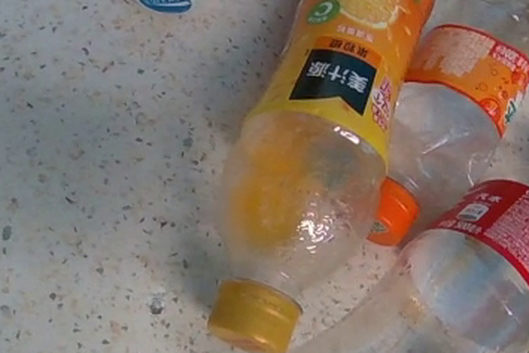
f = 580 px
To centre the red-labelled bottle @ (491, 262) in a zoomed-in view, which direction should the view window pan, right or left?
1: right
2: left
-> 1: right
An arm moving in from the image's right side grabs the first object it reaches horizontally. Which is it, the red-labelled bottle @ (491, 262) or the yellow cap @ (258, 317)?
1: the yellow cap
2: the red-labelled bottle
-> 2: the red-labelled bottle
